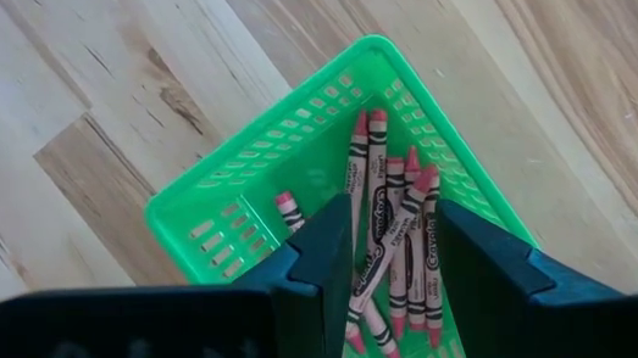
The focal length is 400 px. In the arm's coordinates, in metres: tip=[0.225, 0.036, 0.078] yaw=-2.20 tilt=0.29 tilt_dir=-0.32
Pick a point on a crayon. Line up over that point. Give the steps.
Crayon: pixel (395, 163)
Where the gripper would land: (404, 171)
Offset right in the picture ~ -0.004 m
Offset up in the picture ~ 0.003 m
Picture right, in the arm's axes = (cos(yaw), sin(yaw)) = (cos(-2.20), sin(-2.20)) = (-0.589, -0.808)
Picture up, in the arm's axes = (-sin(yaw), cos(yaw)) = (0.808, -0.589)
Move = offset right * picture right + offset up * picture up = -0.004 * (-0.589, -0.808) + 0.003 * (0.808, -0.589) = (0.005, 0.001) m
Goal = tip + move = (0.225, 0.036) + (0.005, 0.001) = (0.230, 0.037) m
Distance to move = sqrt(0.005**2 + 0.001**2) = 0.005 m
Already lined up (within 0.02 m)? 0.005 < 0.02, so yes
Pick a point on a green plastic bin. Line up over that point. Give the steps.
Green plastic bin: pixel (216, 223)
Where the gripper would land: (404, 171)
Offset right in the picture ~ -0.082 m
Offset up in the picture ~ -0.021 m
Picture right, in the arm's axes = (cos(yaw), sin(yaw)) = (cos(-2.20), sin(-2.20)) = (-0.589, -0.808)
Picture up, in the arm's axes = (-sin(yaw), cos(yaw)) = (0.808, -0.589)
Move = offset right * picture right + offset up * picture up = -0.082 * (-0.589, -0.808) + (-0.021) * (0.808, -0.589) = (0.031, 0.079) m
Goal = tip + move = (0.225, 0.036) + (0.031, 0.079) = (0.256, 0.115) m
Distance to move = sqrt(0.031**2 + 0.079**2) = 0.085 m
Already lined up (within 0.02 m)? 0.085 >= 0.02, so no
